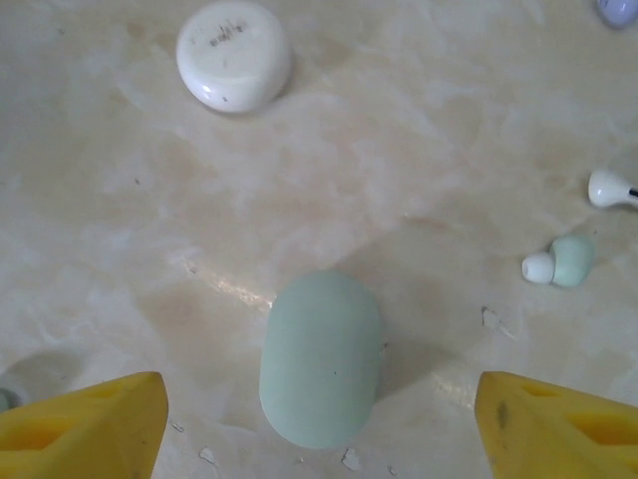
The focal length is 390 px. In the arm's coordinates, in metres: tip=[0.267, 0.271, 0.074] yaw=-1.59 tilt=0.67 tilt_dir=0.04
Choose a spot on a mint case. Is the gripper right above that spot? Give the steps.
Mint case: at (321, 357)
Spot straight below the gripper: (327, 368)
Gap right in the image ≈ -0.002 m
Gap up in the image ≈ 0.004 m
Image right, in the arm's axes = (cos(yaw), sin(yaw)) = (cos(-1.59), sin(-1.59)) = (-0.019, -1.000)
Image up, in the arm's axes = (-sin(yaw), cos(yaw)) = (1.000, -0.019)
Move = gap right × image right + gap up × image up = -0.002 × (-0.019, -1.000) + 0.004 × (1.000, -0.019) = (0.004, 0.002) m
Target = tip + move = (0.267, 0.271) + (0.004, 0.002) = (0.271, 0.273) m
Length of the move = √(0.004² + 0.002²) = 0.004 m
Lined up (within 0.02 m)? 0.004 < 0.02, so yes
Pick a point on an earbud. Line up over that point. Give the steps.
Earbud: at (563, 262)
Spot straight below the gripper: (327, 368)
Gap right in the image ≈ 0.094 m
Gap up in the image ≈ 0.040 m
Image right, in the arm's axes = (cos(yaw), sin(yaw)) = (cos(-1.59), sin(-1.59)) = (-0.019, -1.000)
Image up, in the arm's axes = (-sin(yaw), cos(yaw)) = (1.000, -0.019)
Move = gap right × image right + gap up × image up = 0.094 × (-0.019, -1.000) + 0.040 × (1.000, -0.019) = (0.038, -0.095) m
Target = tip + move = (0.267, 0.271) + (0.038, -0.095) = (0.305, 0.176) m
Length of the move = √(0.038² + (-0.095)²) = 0.102 m
Lined up before the move (within 0.02 m)? 0.102 ≥ 0.02, so no
